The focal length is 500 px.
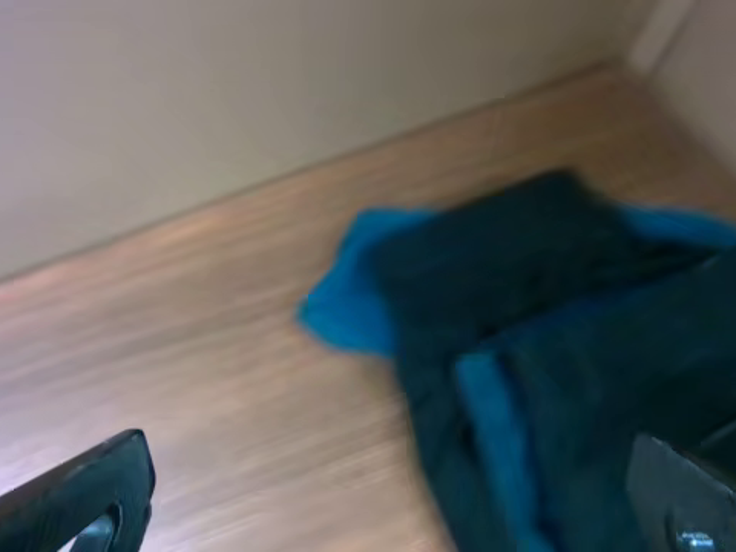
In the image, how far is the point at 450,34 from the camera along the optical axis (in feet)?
1.22

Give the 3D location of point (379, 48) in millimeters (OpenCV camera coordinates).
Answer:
(9, -165, 360)

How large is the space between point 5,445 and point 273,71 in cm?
32.1

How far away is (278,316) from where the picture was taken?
395mm

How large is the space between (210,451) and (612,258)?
308mm

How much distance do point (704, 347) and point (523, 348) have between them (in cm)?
11.4

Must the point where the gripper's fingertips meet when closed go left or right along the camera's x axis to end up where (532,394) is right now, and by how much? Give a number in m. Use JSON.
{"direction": "right", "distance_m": 0.094}

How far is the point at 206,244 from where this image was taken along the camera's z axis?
430 mm

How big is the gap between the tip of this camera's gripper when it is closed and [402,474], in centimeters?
25.9

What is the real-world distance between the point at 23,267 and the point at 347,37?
319 mm

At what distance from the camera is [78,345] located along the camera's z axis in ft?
1.30

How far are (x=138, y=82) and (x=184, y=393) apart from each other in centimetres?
21.3

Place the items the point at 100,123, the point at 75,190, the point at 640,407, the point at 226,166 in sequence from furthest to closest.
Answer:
the point at 226,166 > the point at 75,190 > the point at 100,123 > the point at 640,407

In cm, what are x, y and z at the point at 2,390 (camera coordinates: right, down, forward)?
(-26.9, 8.4, 38.3)

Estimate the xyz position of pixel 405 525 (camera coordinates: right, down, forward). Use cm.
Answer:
(2.5, 16.0, 31.9)

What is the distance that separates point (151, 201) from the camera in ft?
1.35

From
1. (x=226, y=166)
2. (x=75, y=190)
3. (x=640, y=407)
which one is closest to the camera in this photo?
(x=640, y=407)

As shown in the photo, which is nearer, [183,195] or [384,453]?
[384,453]

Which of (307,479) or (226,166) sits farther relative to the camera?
(226,166)

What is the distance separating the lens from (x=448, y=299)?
334mm

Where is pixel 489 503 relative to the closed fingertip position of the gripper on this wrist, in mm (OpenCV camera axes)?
(66, 100, 195)

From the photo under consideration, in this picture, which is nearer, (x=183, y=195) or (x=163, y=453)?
(x=163, y=453)

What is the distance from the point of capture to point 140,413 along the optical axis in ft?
1.21

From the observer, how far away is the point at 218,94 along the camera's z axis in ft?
1.13

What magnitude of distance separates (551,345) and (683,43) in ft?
1.03

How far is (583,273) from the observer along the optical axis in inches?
12.97

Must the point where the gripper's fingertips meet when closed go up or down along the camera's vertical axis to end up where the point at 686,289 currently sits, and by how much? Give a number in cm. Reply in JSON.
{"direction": "up", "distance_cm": 2.6}
